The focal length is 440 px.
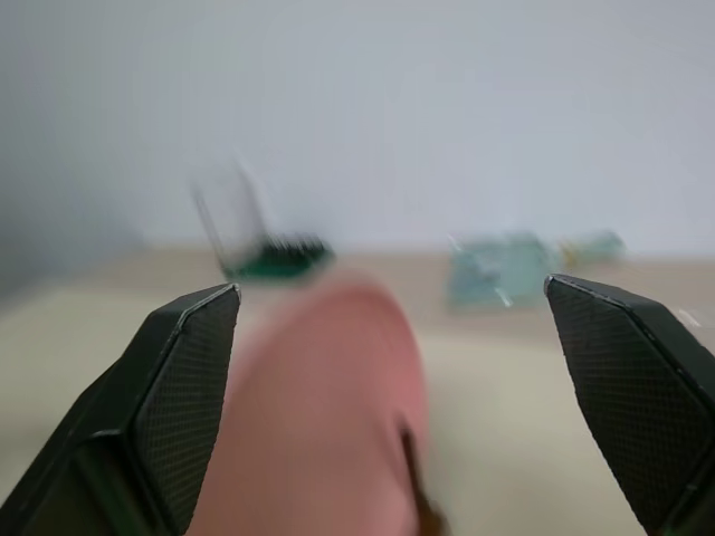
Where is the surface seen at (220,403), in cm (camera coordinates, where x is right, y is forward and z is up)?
(-2.6, 8.7, -2.7)

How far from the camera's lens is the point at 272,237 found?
80.6 centimetres

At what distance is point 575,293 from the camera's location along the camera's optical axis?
8.9 cm

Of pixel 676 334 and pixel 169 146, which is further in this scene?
pixel 169 146

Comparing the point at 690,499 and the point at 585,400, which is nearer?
the point at 690,499

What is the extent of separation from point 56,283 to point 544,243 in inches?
35.11

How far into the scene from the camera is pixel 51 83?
2.840ft

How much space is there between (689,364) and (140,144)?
3.070ft

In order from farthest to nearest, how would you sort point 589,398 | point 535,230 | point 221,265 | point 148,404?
1. point 221,265
2. point 535,230
3. point 589,398
4. point 148,404

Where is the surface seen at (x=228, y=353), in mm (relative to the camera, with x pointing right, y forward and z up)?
(-26, 93, -18)

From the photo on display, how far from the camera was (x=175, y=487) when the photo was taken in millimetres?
65

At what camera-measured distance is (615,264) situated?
19.01 inches

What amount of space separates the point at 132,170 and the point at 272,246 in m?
0.350

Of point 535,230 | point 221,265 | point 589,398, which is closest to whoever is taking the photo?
point 589,398

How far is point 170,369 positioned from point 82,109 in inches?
39.40

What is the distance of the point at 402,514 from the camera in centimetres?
24.5

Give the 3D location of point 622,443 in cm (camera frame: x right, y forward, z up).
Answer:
(4.5, 7.3, -3.0)

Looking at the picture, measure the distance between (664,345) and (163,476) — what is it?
0.075m

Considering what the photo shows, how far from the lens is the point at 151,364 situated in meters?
0.062

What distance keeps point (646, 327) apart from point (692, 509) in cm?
2.6

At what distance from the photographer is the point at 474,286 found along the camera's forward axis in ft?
1.692

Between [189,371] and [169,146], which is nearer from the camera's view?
[189,371]

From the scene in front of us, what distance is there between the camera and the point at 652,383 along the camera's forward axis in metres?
0.065
